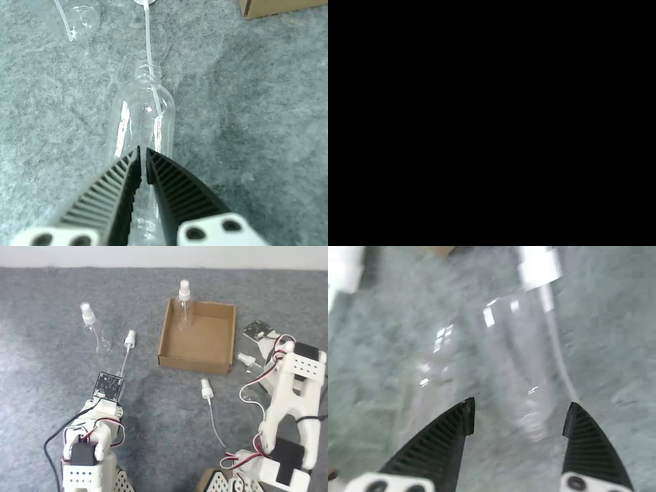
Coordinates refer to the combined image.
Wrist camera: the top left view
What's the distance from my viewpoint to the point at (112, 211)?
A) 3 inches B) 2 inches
A
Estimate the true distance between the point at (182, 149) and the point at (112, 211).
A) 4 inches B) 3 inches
A
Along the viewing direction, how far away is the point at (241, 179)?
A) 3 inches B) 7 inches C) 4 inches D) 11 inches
B
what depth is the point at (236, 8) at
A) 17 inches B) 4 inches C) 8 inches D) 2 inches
C
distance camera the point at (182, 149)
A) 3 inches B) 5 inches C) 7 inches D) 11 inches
C
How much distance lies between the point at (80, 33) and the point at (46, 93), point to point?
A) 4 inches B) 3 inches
B
